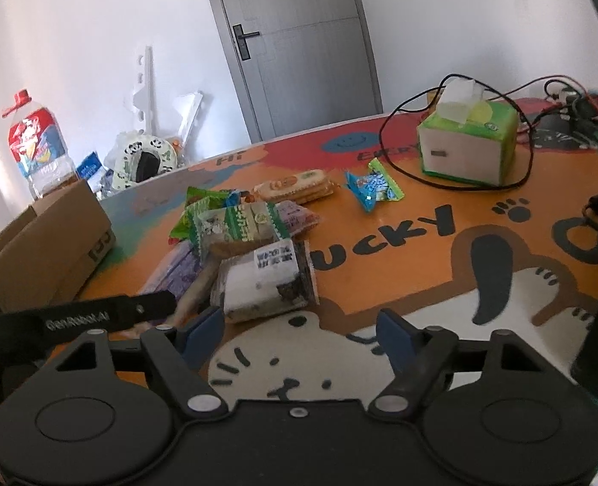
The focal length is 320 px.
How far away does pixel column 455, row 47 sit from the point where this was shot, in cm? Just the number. 87
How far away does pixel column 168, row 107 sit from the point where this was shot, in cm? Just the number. 173
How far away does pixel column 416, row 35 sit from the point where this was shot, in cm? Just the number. 110
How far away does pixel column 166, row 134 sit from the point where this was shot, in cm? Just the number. 180
